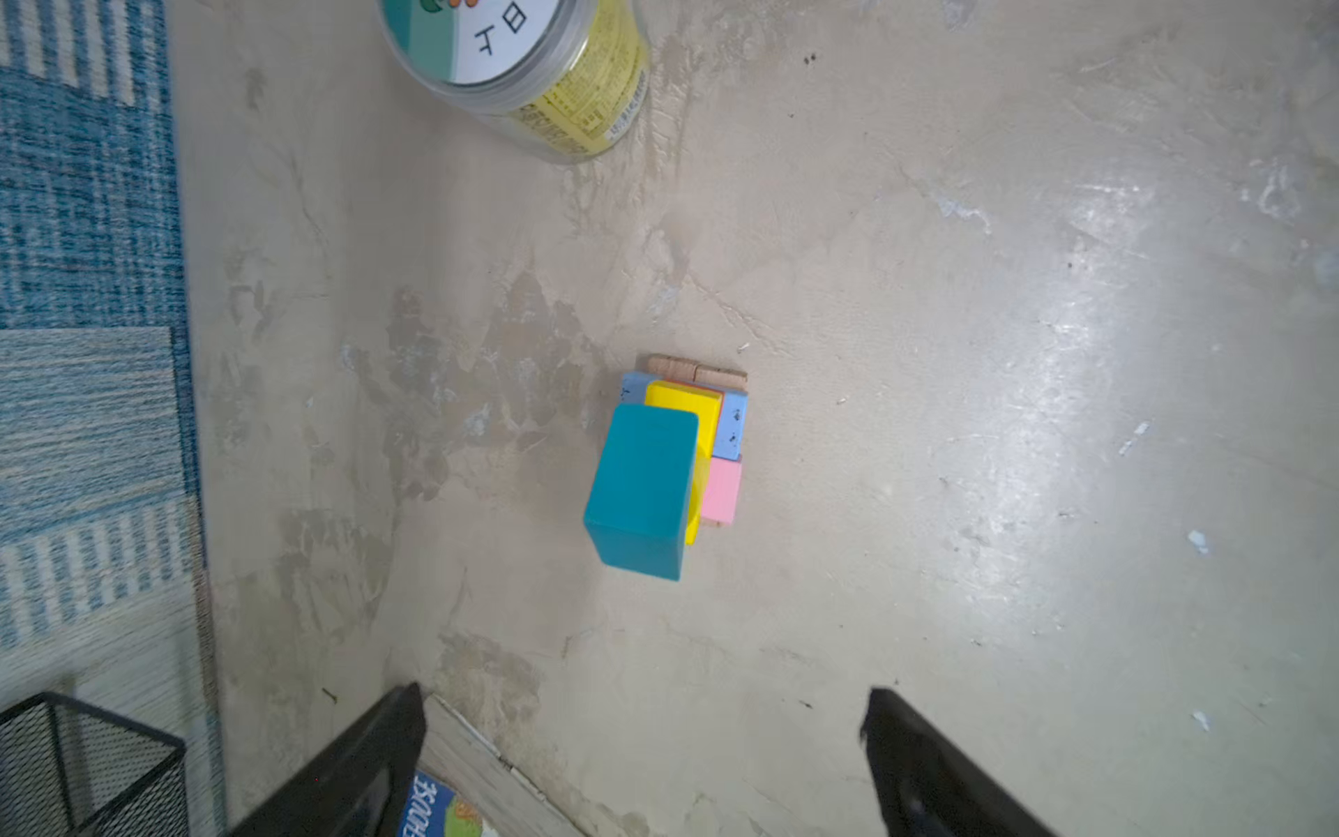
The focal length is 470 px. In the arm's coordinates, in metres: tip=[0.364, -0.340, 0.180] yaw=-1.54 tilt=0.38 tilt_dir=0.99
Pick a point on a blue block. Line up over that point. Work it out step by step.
Blue block: pixel (734, 430)
Spot straight below the gripper: (728, 450)
Gap right in the image ≈ 0.001 m
Gap up in the image ≈ 0.009 m
Image right, in the arm's axes = (cos(yaw), sin(yaw)) = (cos(-1.54), sin(-1.54)) = (0.031, -1.000)
Image up, in the arm's axes = (-sin(yaw), cos(yaw)) = (1.000, 0.031)
Move = gap right * image right + gap up * image up = 0.001 * (0.031, -1.000) + 0.009 * (1.000, 0.031) = (0.009, -0.001) m
Target = tip + move = (0.364, -0.340) + (0.009, -0.001) = (0.373, -0.341) m
Distance to move = sqrt(0.009^2 + (-0.001)^2) = 0.009 m
Lined up before moving (within 0.02 m)? 0.009 < 0.02, so yes
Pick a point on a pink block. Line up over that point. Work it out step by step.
Pink block: pixel (720, 492)
Spot straight below the gripper: (728, 450)
Gap right in the image ≈ -0.003 m
Gap up in the image ≈ -0.020 m
Image right, in the arm's axes = (cos(yaw), sin(yaw)) = (cos(-1.54), sin(-1.54)) = (0.031, -1.000)
Image up, in the arm's axes = (-sin(yaw), cos(yaw)) = (1.000, 0.031)
Move = gap right * image right + gap up * image up = -0.003 * (0.031, -1.000) + (-0.020) * (1.000, 0.031) = (-0.020, 0.002) m
Target = tip + move = (0.364, -0.340) + (-0.020, 0.002) = (0.344, -0.338) m
Distance to move = sqrt((-0.020)^2 + 0.002^2) = 0.02010 m
Lined up before moving (within 0.02 m)? 0.02010 >= 0.02, so no
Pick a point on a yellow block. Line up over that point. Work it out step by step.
Yellow block: pixel (687, 395)
Spot straight below the gripper: (728, 450)
Gap right in the image ≈ -0.014 m
Gap up in the image ≈ 0.029 m
Image right, in the arm's axes = (cos(yaw), sin(yaw)) = (cos(-1.54), sin(-1.54)) = (0.031, -1.000)
Image up, in the arm's axes = (-sin(yaw), cos(yaw)) = (1.000, 0.031)
Move = gap right * image right + gap up * image up = -0.014 * (0.031, -1.000) + 0.029 * (1.000, 0.031) = (0.029, 0.015) m
Target = tip + move = (0.364, -0.340) + (0.029, 0.015) = (0.393, -0.325) m
Distance to move = sqrt(0.029^2 + 0.015^2) = 0.033 m
Lined up before moving (within 0.02 m)? 0.033 >= 0.02, so no
